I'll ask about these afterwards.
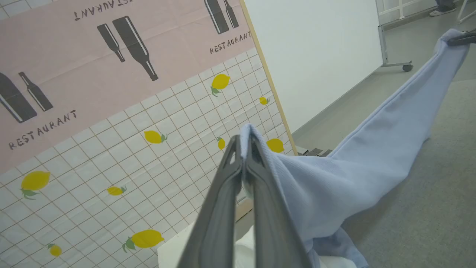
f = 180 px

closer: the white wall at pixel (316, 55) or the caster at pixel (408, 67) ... the white wall
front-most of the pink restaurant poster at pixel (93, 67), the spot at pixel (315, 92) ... the pink restaurant poster at pixel (93, 67)
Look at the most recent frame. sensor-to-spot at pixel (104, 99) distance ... 48.7 centimeters
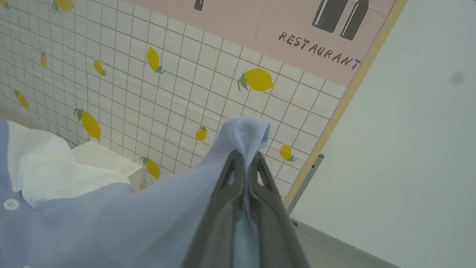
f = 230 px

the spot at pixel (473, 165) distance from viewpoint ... 59.1 centimeters
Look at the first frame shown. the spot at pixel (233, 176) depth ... 7.6 centimeters
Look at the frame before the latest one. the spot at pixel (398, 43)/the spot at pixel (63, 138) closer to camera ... the spot at pixel (63, 138)
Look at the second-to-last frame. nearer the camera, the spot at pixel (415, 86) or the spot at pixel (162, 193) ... the spot at pixel (415, 86)
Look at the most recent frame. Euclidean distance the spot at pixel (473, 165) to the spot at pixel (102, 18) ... 107.6 centimeters
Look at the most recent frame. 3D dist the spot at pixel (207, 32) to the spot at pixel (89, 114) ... 50.2 centimeters
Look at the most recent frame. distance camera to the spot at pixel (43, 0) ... 62.5 centimeters
